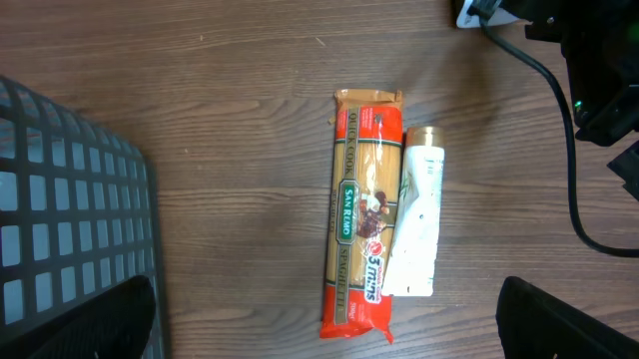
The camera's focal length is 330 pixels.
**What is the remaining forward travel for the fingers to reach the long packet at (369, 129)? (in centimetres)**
roughly 32.4 centimetres

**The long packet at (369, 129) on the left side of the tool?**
no

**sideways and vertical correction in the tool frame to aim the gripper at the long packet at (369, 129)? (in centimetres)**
6.2 centimetres to the right; 4.9 centimetres down

